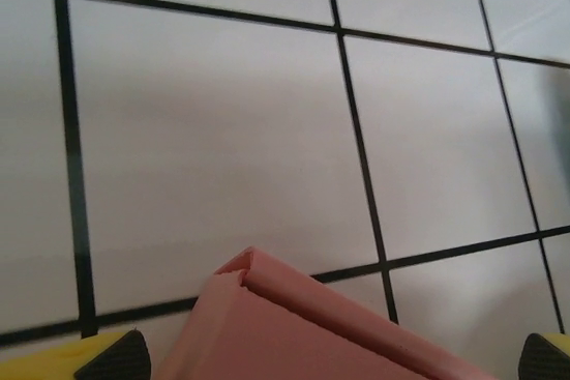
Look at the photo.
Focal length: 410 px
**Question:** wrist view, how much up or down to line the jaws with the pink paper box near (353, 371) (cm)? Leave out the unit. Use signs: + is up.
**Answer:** -0.4

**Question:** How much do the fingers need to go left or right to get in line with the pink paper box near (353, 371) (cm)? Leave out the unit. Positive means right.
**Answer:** +0.4

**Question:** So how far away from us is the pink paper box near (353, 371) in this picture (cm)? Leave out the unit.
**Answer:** 9.4

